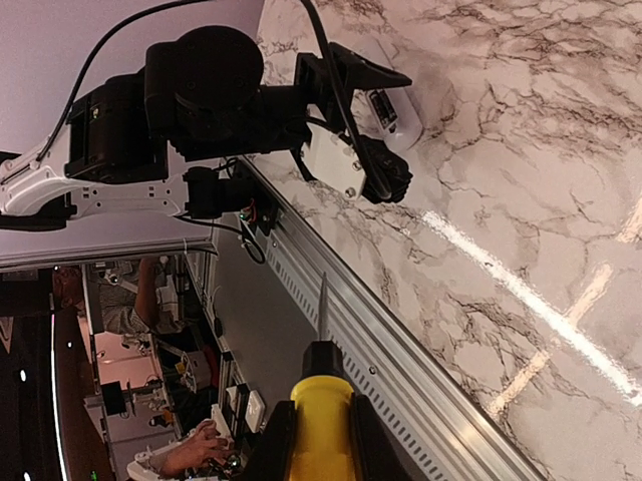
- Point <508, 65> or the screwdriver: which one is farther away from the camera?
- Point <508, 65>
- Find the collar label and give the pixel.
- I can't find the collar label in this picture.
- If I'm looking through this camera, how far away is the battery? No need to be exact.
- I don't see any battery in this image.
